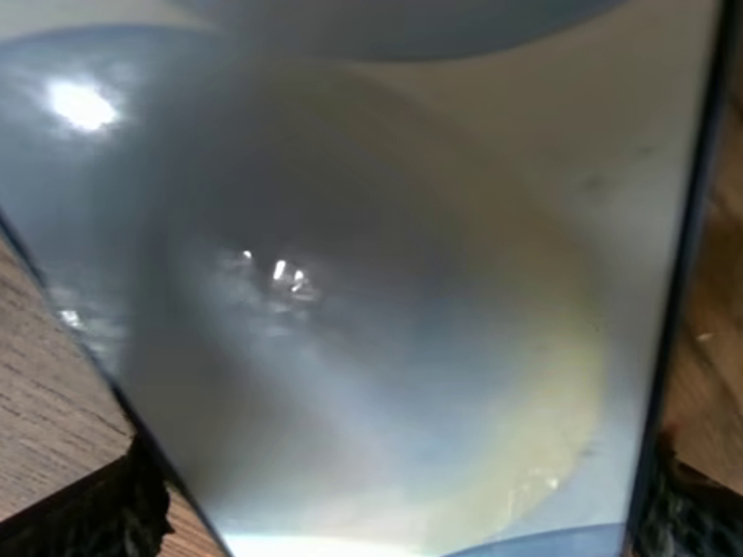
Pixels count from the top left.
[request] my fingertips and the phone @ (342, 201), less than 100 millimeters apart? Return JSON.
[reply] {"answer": true}
